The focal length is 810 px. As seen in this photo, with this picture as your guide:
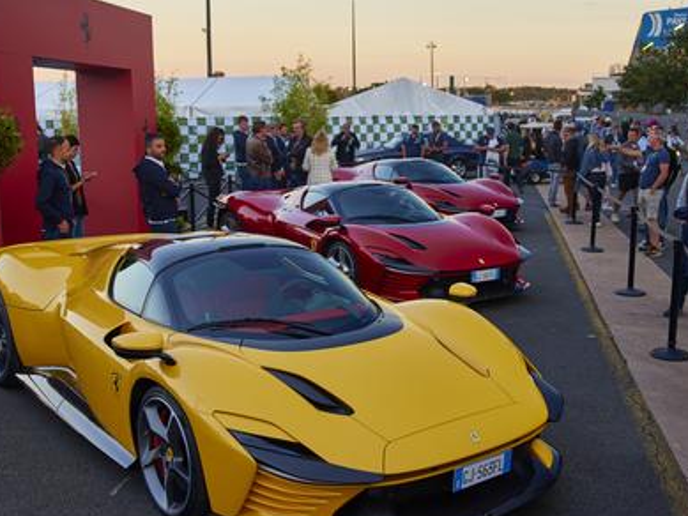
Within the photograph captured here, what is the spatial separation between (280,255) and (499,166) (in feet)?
55.7

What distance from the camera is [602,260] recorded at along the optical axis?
34.2 feet

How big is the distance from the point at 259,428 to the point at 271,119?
70.8ft

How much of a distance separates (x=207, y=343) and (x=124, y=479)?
98 centimetres

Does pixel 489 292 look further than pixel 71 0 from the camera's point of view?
No

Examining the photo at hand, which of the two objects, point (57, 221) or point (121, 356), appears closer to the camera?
point (121, 356)

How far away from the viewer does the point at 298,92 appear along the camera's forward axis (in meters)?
24.3

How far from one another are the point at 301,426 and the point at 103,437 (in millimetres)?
1554

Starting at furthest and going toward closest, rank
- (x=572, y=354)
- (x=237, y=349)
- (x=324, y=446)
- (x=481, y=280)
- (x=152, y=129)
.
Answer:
(x=152, y=129)
(x=481, y=280)
(x=572, y=354)
(x=237, y=349)
(x=324, y=446)

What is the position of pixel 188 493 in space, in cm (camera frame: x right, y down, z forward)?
(-70, 106, 366)

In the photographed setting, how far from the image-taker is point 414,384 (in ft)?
12.3

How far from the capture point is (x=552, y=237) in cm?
1260

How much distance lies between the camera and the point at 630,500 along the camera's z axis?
3.95m

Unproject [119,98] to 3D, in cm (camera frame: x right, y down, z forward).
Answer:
(-309, -221, 1129)

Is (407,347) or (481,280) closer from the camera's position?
(407,347)

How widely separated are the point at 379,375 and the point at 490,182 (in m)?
10.6

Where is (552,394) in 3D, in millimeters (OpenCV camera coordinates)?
(1067, 700, 4073)

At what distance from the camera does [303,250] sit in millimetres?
4942

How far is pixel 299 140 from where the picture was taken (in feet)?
52.9

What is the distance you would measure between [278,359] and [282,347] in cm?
15

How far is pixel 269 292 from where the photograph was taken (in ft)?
14.7

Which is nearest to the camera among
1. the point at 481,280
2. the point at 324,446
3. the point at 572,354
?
the point at 324,446

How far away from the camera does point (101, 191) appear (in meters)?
11.5
